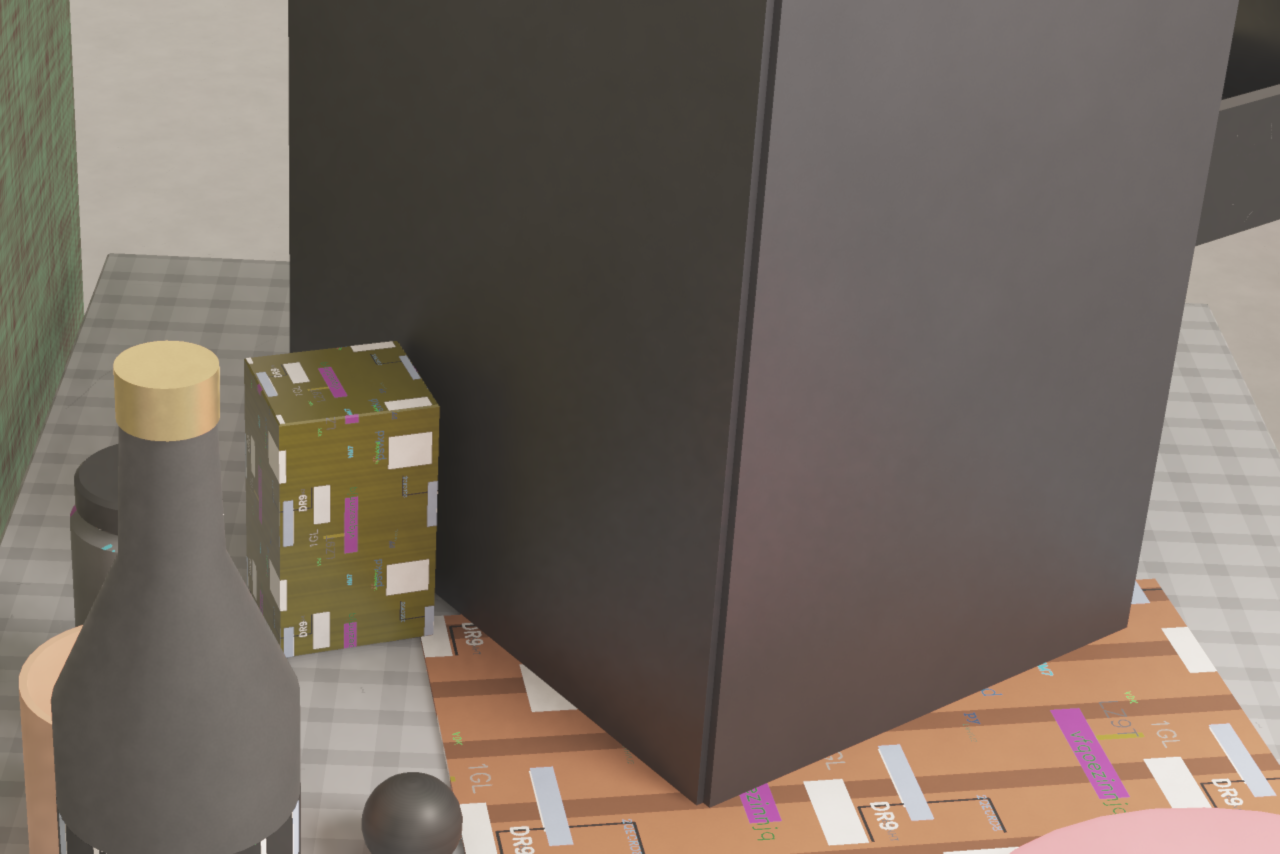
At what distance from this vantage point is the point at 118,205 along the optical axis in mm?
3164

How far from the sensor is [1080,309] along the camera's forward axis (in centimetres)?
109.2

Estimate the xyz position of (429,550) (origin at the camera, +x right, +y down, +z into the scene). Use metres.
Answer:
(-0.093, 0.054, 1.154)

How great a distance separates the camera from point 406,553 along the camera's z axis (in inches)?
45.28

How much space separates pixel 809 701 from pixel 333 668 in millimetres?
216

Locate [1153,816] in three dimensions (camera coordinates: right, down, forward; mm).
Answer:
(207, 157, 1055)

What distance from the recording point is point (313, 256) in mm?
1218

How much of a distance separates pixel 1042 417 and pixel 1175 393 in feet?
1.15

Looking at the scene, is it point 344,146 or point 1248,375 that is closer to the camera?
point 344,146

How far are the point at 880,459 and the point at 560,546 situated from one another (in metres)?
0.15

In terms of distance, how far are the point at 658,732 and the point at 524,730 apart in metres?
0.07

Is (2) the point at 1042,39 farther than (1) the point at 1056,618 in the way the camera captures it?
No

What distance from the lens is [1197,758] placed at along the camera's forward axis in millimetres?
1129

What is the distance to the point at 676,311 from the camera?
3.283 feet

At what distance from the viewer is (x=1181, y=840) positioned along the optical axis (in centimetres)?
104.9

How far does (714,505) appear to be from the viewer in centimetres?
101.3

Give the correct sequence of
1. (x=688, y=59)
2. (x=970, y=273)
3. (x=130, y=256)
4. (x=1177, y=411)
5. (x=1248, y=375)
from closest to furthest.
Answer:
(x=688, y=59)
(x=970, y=273)
(x=1177, y=411)
(x=130, y=256)
(x=1248, y=375)
